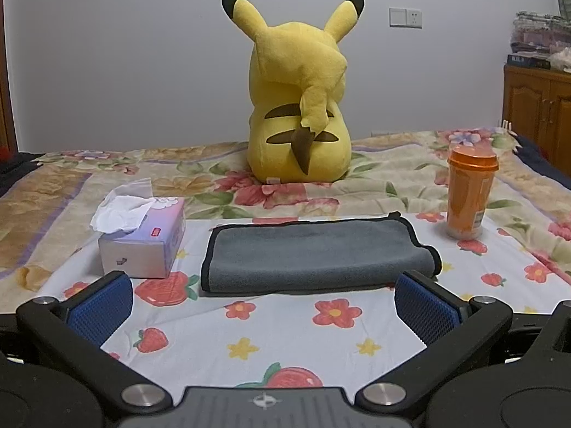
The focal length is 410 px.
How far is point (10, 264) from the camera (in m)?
0.527
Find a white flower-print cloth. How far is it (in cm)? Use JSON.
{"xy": [289, 327], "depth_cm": 41.3}
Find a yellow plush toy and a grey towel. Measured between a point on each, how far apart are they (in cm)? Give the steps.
Yellow plush toy: pixel (298, 100), depth ≈ 86.6 cm
Grey towel: pixel (312, 252), depth ≈ 53.7 cm
Difference in the image plane ≈ 26.8 cm
Depth difference = 86.6 − 53.7 = 32.9 cm
Straight-line distance = √(difference in the image plane² + depth difference²) = √(26.8² + 32.9²) = 42.4 cm
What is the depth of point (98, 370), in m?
0.067
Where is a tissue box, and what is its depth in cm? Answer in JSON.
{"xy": [145, 239], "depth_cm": 49.1}
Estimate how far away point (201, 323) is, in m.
0.418
